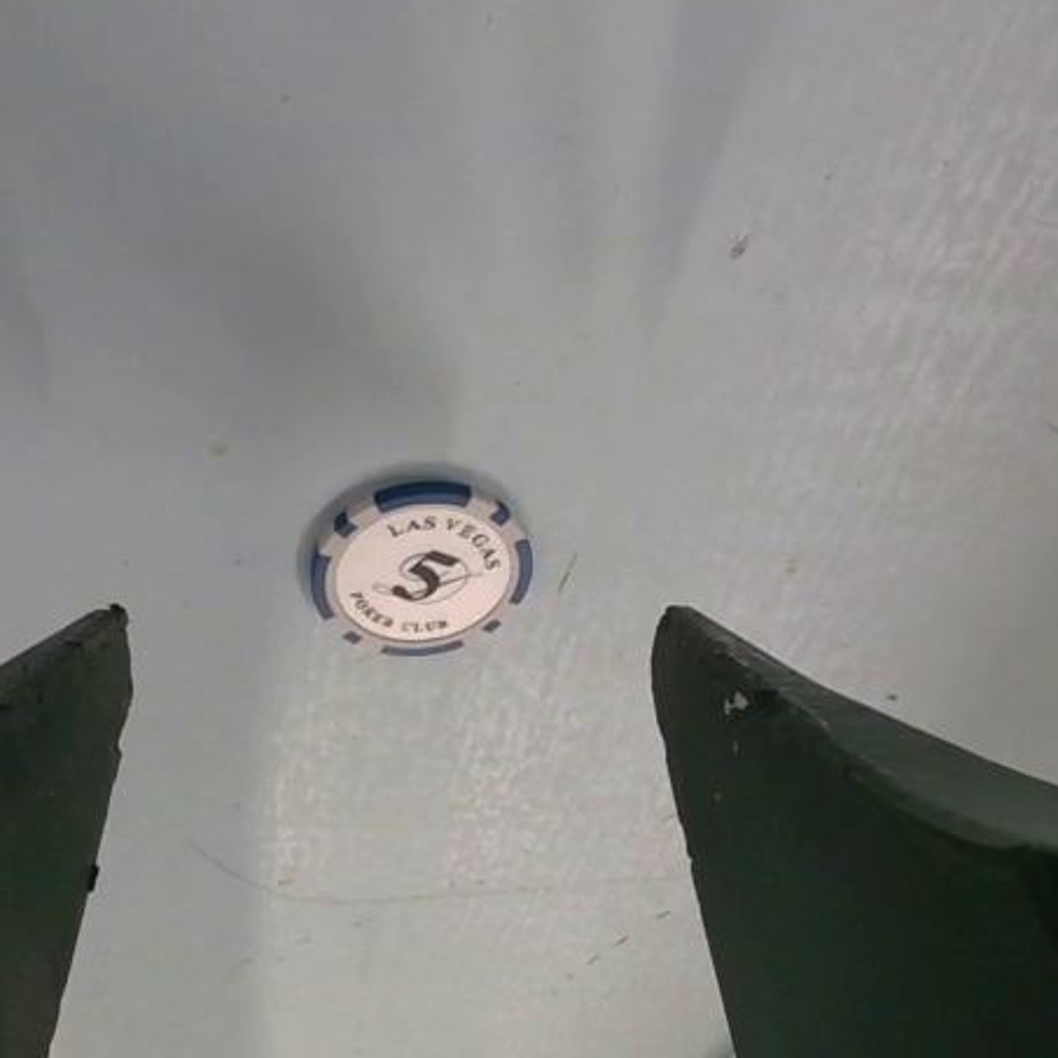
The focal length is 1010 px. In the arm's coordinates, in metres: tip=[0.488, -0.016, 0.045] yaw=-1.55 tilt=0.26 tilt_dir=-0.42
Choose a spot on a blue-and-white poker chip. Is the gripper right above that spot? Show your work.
Blue-and-white poker chip: pixel (421, 566)
Spot straight below the gripper: (368, 510)
Offset right in the image: about 0.010 m
Offset up in the image: about -0.014 m
Image right, in the arm's axes = (cos(yaw), sin(yaw)) = (cos(-1.55), sin(-1.55)) = (0.021, -1.000)
Image up, in the arm's axes = (-sin(yaw), cos(yaw)) = (1.000, 0.021)
Move = offset right * image right + offset up * image up = 0.010 * (0.021, -1.000) + (-0.014) * (1.000, 0.021) = (-0.014, -0.010) m
Goal = tip + move = (0.488, -0.016) + (-0.014, -0.010) = (0.474, -0.026) m
Distance to move = sqrt((-0.014)^2 + (-0.010)^2) = 0.017 m
Lined up (within 0.02 m)? 0.017 < 0.02, so yes
